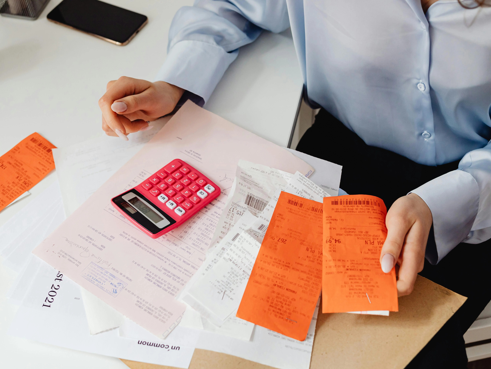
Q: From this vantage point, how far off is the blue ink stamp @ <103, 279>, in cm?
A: I'd estimate 58.8cm.
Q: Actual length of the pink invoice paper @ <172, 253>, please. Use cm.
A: Roughly 27.4cm.
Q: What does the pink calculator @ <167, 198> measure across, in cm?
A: I'd estimate 7.4cm.
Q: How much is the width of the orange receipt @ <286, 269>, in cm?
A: 7.6cm wide.
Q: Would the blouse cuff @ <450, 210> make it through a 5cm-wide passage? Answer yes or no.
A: no
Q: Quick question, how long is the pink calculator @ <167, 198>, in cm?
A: 12.0cm end to end.
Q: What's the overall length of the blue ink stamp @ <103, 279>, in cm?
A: It's about 5.0cm long.
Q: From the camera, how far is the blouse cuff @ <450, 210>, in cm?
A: Roughly 64.6cm from the viewpoint.
